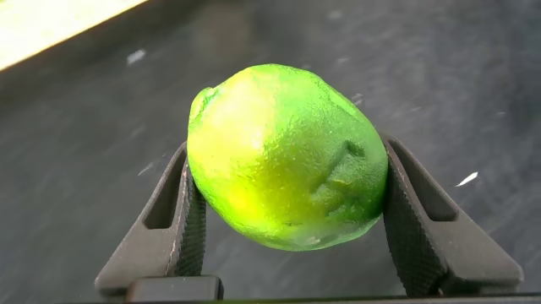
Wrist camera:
Q1. Hey, how wide's the green fruit? Write numbers in words.
A1. Sixty-nine millimetres

Q2. Let me know the depth of the green fruit. Write numbers in words.
A2. Seventy-five millimetres

